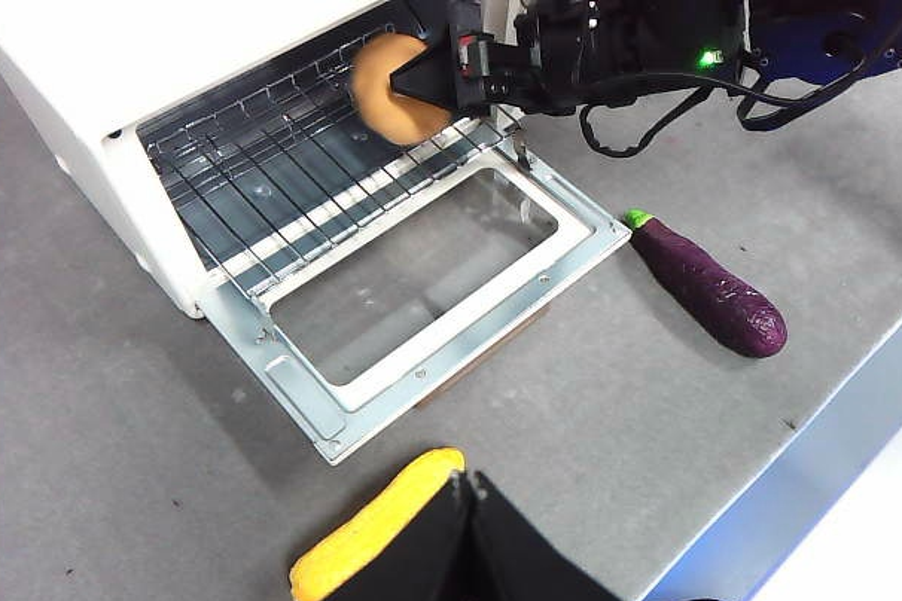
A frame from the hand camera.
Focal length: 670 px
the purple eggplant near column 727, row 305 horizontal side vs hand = right
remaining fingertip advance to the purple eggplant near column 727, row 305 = 385 mm
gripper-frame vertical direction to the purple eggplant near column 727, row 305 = down
